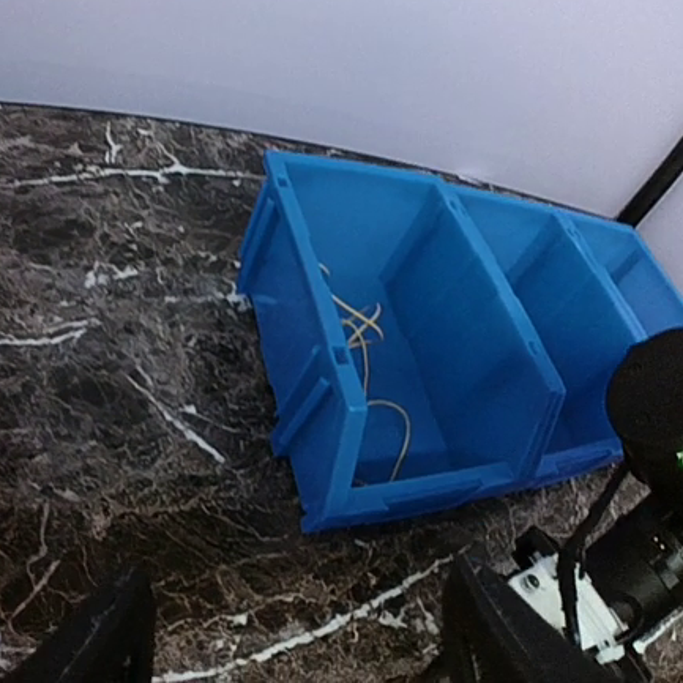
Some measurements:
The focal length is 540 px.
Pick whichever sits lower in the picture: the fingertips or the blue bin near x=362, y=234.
the fingertips
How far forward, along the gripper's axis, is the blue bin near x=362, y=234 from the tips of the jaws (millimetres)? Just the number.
363
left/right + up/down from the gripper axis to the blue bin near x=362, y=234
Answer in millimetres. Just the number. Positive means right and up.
(+56, -37)
